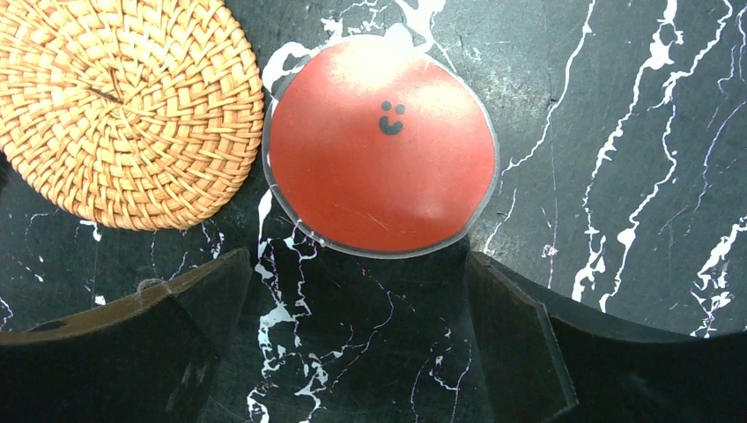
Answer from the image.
For alignment with the woven coaster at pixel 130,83, the direction of travel is left.
Looking down the gripper's axis, the fingertips are behind the woven coaster by 0.040 m.
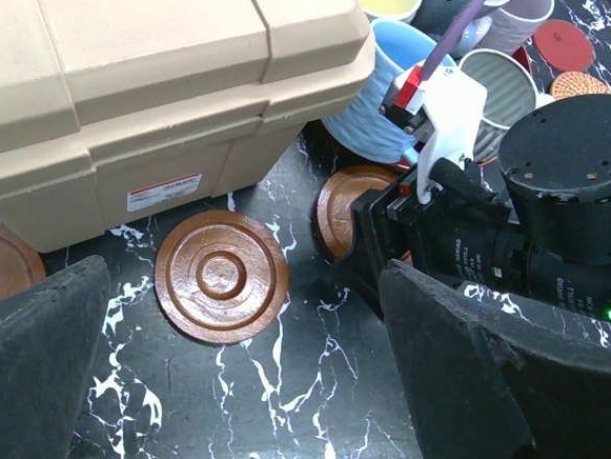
For alignment with the dark brown ringed wooden coaster at pixel 220,272, the direction of travel is left.
Looking down the gripper's axis, the fingertips are behind the dark brown ringed wooden coaster at pixel 220,272 by 0.118 m.
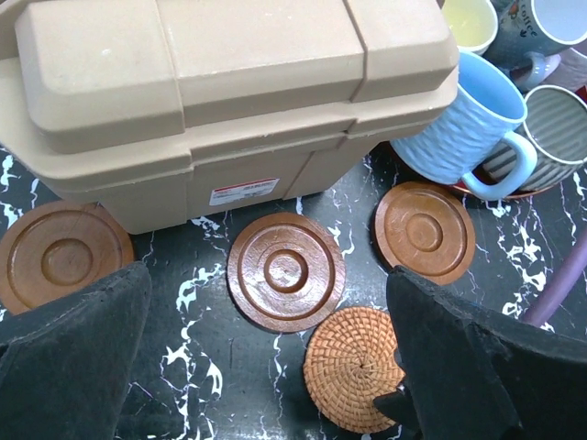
For alignment with the brown coaster at pixel 284,265, the direction of travel is right.
Looking down the gripper's axis, the fingertips are behind the brown coaster at pixel 284,265 by 0.123 m.
